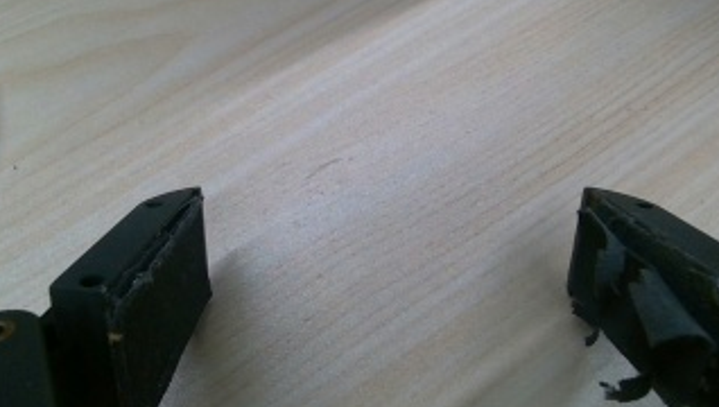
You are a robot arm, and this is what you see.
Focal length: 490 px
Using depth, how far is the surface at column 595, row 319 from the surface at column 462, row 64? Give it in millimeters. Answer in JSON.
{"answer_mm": 73}

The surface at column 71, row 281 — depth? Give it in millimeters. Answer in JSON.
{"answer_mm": 62}

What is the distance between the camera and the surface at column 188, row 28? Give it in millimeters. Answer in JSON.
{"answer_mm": 139}

